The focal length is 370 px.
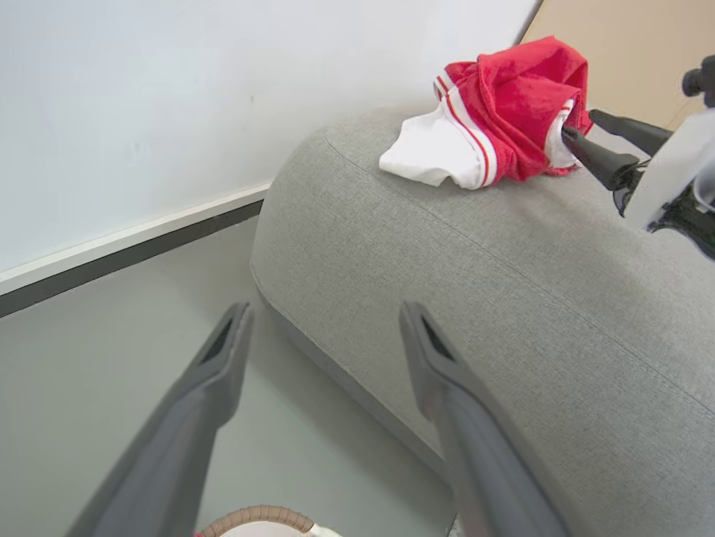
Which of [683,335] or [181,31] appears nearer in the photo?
[683,335]

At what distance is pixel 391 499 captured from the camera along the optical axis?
1.532ft

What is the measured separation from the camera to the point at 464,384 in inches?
3.04

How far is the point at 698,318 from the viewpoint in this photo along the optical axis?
0.331 meters

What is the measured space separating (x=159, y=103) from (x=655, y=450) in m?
0.632

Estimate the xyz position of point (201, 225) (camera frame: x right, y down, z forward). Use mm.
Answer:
(-291, -80, 653)

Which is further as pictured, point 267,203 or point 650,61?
point 650,61

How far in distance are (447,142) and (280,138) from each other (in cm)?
43.7

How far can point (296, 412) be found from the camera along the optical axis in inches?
19.74

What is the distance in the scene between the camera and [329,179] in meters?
0.380

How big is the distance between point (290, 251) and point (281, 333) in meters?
0.212

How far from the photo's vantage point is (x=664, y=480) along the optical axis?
0.299m

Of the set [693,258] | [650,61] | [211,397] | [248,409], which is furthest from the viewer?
[650,61]

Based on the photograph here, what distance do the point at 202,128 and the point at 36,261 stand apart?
298 millimetres

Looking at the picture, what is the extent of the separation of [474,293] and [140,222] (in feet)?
1.643

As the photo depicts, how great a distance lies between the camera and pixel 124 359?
0.458 metres

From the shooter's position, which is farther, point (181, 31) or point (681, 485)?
point (181, 31)

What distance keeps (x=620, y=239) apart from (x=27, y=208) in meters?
0.645

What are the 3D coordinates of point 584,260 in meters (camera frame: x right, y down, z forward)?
(0.199, -0.006, 0.341)

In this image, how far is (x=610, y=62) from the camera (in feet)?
3.659

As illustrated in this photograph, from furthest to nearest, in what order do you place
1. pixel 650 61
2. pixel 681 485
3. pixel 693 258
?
pixel 650 61
pixel 693 258
pixel 681 485

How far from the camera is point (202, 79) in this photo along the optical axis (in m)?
0.486

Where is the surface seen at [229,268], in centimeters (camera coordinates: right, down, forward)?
(-23.4, 0.0, 64.5)
